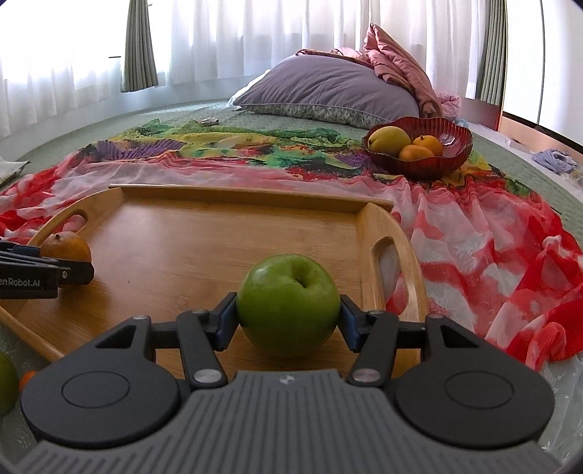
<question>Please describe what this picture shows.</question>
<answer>The picture shows a black gripper at a round green fruit in front of a wooden tray with handles, with colourful sheer fabric, a bowl of fruit, a cushion and curtains behind it.</answer>
<question>Is the yellow fruit at pixel 388,140 further back in the scene than the green apple at pixel 287,302? Answer yes or no.</question>
<answer>yes</answer>
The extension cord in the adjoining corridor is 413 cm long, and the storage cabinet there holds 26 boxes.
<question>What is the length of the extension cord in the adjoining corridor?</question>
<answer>The extension cord is 413 cm long.</answer>
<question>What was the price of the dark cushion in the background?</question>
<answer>The price of the cushion cannot be determined from the photo.</answer>
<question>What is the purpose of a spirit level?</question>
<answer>A spirit level is used to check whether a surface is horizontal or vertical.</answer>
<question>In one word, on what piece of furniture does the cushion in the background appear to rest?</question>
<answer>Bed</answer>
<question>I want to know how far the spot at pixel 459,164 is from the camera.</question>
<answer>That's 37.9 cm.</answer>
